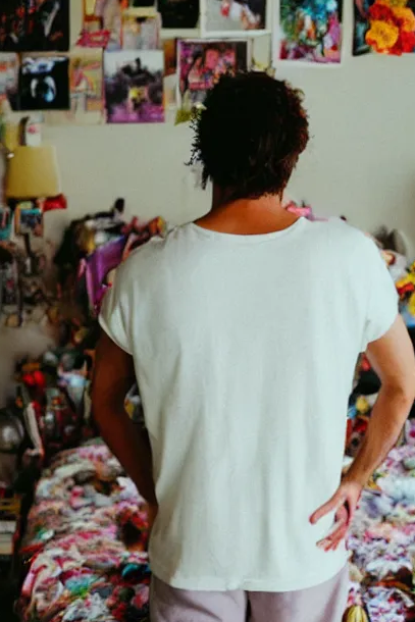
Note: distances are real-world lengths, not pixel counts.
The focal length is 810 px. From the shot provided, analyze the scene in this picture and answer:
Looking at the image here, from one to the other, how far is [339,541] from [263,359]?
1.09ft

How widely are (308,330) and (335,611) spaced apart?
1.51 feet

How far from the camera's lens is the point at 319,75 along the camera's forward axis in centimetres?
309

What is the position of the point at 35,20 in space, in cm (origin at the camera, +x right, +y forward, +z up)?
(-65, 306, 109)

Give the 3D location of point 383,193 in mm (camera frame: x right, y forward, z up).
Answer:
(687, 3161, 459)

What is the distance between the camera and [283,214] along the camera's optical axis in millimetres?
1110

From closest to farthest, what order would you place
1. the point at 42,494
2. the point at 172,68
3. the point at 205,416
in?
the point at 205,416, the point at 42,494, the point at 172,68

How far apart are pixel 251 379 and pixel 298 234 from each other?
200 mm

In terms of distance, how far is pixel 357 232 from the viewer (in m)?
1.10

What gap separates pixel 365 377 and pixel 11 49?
1789 millimetres

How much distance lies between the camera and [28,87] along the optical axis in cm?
308

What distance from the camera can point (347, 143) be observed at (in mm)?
3134

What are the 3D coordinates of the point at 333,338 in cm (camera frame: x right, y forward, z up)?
(17, 109, -4)

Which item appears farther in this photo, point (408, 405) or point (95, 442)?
point (95, 442)

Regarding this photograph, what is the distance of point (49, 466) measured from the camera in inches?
109

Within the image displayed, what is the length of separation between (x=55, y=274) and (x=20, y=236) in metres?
0.20

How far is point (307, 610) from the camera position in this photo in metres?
1.18

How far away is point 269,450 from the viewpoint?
42.6 inches

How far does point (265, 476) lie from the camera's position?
109cm

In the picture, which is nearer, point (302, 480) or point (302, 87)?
point (302, 480)

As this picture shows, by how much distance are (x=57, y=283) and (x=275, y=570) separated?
2175 millimetres

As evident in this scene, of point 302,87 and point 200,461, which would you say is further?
point 302,87

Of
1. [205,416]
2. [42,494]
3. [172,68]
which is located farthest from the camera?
[172,68]
